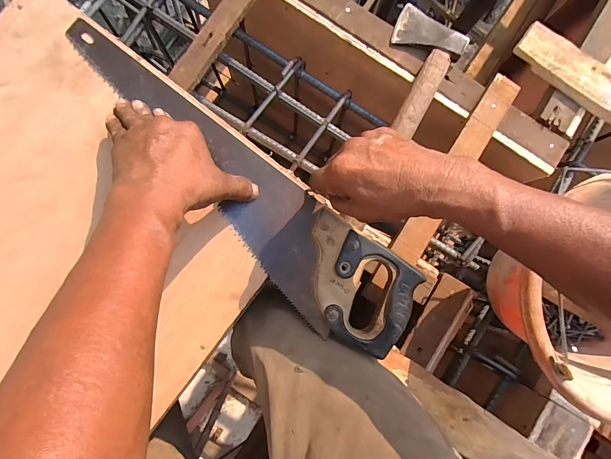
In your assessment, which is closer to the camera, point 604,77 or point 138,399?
point 138,399

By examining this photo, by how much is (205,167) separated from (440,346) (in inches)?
14.44

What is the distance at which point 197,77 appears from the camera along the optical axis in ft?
1.486

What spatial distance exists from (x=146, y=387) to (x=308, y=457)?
24.9 cm

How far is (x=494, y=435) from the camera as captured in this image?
0.439m

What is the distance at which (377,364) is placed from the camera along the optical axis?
41.5 cm

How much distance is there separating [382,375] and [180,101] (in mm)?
389

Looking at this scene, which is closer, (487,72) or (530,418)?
(530,418)

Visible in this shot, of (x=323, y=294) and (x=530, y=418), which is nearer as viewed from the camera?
(x=323, y=294)

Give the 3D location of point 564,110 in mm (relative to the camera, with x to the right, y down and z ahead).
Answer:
(360, -165, 488)

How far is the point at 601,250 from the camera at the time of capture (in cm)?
23.8

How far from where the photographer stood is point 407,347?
1.477 feet

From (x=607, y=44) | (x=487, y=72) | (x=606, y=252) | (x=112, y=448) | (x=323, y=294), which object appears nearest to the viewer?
(x=112, y=448)

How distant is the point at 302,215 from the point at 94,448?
0.949 feet

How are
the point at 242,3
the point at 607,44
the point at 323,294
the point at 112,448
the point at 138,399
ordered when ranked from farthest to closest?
the point at 607,44 > the point at 242,3 > the point at 323,294 > the point at 138,399 > the point at 112,448

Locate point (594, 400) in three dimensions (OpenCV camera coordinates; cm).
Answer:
(28.5, 16.9, 34.7)

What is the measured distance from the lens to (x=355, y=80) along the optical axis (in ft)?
1.867

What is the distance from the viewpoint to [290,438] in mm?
374

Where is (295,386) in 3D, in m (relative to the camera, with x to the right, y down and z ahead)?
(-0.011, 0.171, 0.381)

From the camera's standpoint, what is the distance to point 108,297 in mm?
203

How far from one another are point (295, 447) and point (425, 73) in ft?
1.581

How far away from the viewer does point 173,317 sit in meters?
0.395

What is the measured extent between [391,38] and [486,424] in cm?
51.9
